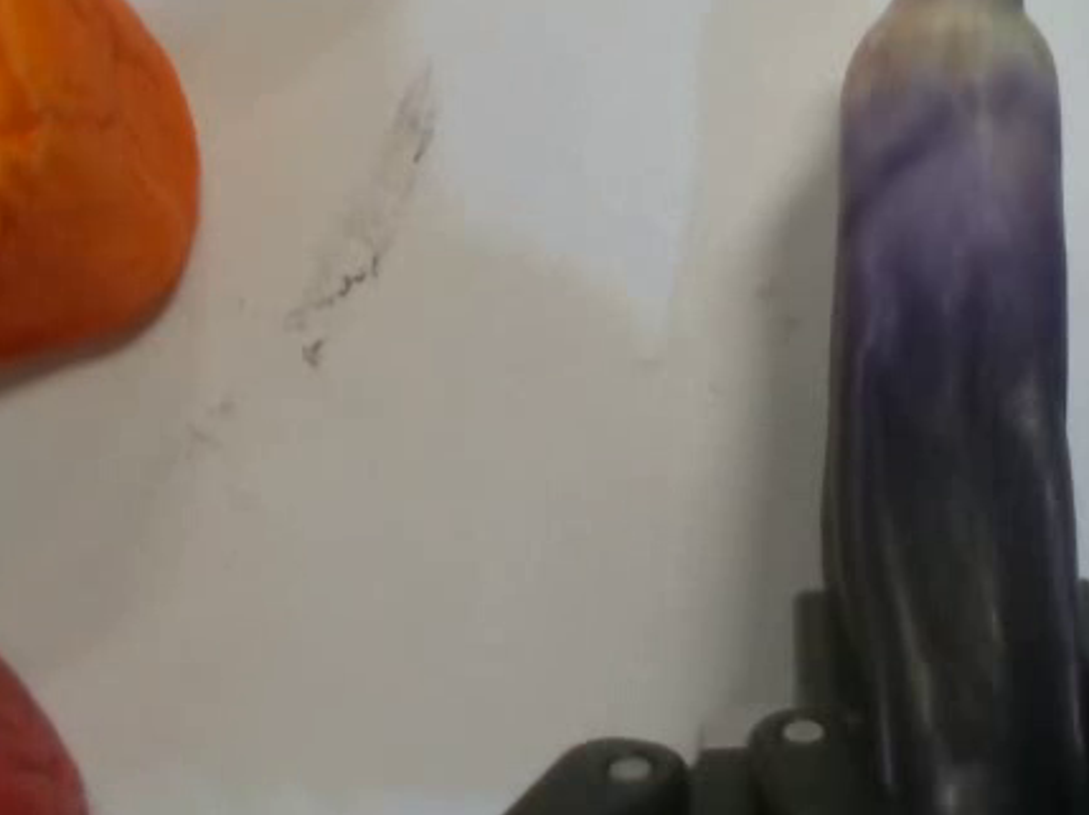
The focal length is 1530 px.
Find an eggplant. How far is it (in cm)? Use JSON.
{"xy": [953, 569], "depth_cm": 16.1}
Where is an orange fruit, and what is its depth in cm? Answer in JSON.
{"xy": [26, 151], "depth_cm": 19.7}
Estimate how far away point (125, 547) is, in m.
0.23
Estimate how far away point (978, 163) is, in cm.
17.3
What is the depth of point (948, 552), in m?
0.16
